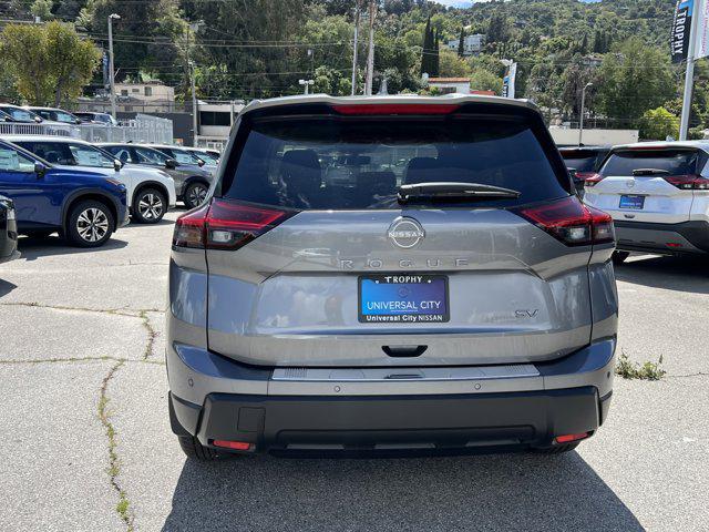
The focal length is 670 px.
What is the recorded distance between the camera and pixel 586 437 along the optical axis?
2936mm

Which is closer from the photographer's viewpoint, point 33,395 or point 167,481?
point 167,481

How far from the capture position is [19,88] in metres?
40.8

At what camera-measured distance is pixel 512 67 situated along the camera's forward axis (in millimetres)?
36344

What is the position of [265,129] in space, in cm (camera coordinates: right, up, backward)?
(-40, 61, -296)

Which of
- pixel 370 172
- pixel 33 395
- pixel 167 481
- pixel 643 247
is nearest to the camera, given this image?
pixel 370 172

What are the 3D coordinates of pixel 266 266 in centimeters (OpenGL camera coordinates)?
(-36, 0, -270)

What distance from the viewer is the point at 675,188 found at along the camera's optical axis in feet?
28.0

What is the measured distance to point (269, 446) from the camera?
269 centimetres

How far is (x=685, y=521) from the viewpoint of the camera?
3035 mm

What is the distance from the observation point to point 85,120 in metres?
35.1

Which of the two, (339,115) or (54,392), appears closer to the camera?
(339,115)

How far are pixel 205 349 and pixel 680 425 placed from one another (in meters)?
3.06

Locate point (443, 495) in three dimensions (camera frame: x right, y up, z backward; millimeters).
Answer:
(435, -1120, -3254)

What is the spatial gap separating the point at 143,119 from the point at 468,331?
37061mm

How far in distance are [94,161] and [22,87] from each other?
31.7 metres

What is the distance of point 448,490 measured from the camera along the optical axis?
331 centimetres

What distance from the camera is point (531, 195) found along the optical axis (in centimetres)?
289

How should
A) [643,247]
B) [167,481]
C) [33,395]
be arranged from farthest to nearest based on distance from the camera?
[643,247] > [33,395] > [167,481]

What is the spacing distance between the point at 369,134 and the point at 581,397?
4.65 feet

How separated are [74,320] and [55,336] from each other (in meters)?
0.55

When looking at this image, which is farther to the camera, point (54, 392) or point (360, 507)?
point (54, 392)

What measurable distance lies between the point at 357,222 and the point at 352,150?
37 cm
